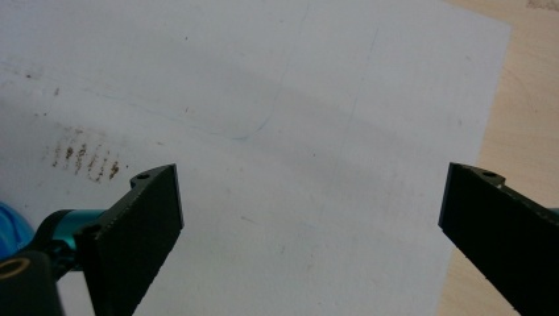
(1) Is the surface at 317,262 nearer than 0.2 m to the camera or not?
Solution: no
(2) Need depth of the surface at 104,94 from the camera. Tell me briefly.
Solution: 0.267 m.
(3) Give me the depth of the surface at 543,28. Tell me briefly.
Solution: 0.298 m from the camera.
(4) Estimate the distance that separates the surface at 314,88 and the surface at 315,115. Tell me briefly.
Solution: Straight line: 0.026 m.
